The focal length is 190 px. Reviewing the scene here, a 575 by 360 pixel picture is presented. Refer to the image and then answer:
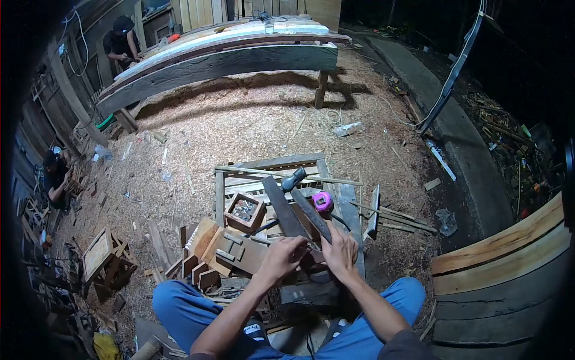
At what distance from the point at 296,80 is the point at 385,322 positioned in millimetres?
1607

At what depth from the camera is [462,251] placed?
58.1 cm

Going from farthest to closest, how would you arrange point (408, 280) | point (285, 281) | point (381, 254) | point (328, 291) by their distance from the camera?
1. point (381, 254)
2. point (328, 291)
3. point (285, 281)
4. point (408, 280)

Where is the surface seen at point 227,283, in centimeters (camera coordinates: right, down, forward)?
(-19.6, 28.6, 45.7)

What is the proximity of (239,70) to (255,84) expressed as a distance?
361 mm

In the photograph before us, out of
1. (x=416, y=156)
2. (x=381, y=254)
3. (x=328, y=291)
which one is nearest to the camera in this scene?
(x=328, y=291)

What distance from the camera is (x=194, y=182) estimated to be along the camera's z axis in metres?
1.035

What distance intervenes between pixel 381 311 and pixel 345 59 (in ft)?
8.645

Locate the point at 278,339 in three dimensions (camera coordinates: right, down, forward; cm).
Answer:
(-6.2, 58.3, 52.0)

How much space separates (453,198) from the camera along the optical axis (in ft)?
3.723

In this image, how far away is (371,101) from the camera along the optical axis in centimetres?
148.9

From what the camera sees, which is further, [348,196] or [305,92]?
[305,92]

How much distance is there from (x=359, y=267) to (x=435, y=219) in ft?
2.344

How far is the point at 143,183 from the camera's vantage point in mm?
1014

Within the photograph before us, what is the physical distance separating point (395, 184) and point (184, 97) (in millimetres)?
1790

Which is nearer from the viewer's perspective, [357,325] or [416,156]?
[357,325]

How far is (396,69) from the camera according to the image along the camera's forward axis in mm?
2142

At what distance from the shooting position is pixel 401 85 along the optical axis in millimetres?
2047

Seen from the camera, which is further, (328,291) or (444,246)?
(444,246)

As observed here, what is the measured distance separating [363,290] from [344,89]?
1.692m

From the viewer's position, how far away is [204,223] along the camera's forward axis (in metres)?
0.521

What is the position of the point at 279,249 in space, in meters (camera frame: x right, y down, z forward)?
(-0.033, 0.143, 0.391)

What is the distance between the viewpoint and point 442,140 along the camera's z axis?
1369mm
